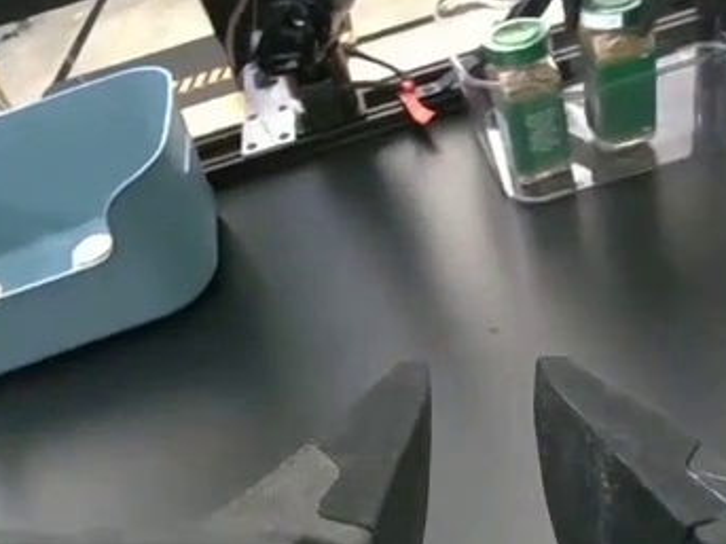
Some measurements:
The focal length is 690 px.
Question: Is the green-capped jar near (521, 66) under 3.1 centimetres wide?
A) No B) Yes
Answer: A

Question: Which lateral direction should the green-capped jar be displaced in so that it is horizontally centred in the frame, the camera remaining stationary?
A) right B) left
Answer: B

